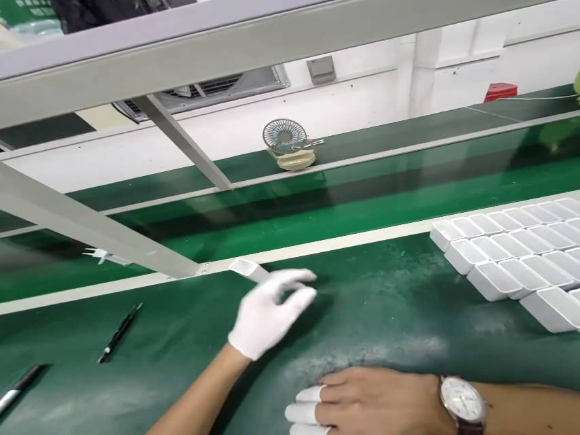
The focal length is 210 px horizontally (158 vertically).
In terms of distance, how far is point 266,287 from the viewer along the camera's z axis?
1.010 ft

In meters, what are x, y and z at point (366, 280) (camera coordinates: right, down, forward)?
(0.141, 0.154, 0.378)

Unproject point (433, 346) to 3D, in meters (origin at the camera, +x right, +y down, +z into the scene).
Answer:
(0.197, 0.238, 0.269)

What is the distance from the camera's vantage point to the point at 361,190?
141.2 cm

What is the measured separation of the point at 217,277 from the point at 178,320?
0.113 m

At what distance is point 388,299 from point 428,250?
15.1 cm

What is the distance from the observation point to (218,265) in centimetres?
54.2

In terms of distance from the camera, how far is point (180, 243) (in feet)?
2.287

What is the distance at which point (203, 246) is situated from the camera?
24.97 inches

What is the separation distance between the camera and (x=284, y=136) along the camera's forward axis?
0.748 meters

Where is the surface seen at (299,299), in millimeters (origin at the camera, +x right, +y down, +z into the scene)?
(15, 143, 287)

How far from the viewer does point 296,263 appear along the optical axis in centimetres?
46.9

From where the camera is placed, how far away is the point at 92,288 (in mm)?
613

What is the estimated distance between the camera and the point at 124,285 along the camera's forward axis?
592 millimetres

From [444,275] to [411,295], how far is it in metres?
0.080

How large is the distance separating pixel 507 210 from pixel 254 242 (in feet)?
1.857
